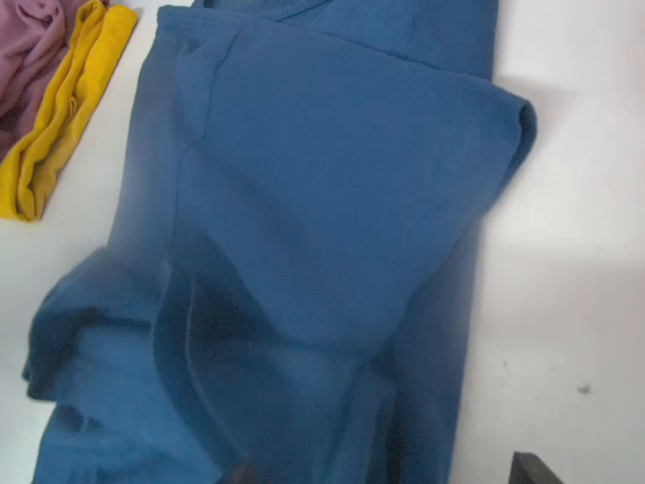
Question: Distance of point (182,3) from the lens? Tell me briefly.
Answer: Roughly 31.5 centimetres.

Question: Estimate the camera's range to point (499,463). Tell me briefly.
Answer: It's about 10.8 centimetres away.

Question: Which one's nearer, point (339,264) or point (70,135)? Tell me briefly.
Answer: point (339,264)

Question: Quick one: depth of point (613,144)? Tell me briefly.
Answer: I'd say 12.6 centimetres.

Question: Point (524,399) and point (106,135): which one is nearer to the camera? Tell me briefly.
Answer: Point (524,399), I think.

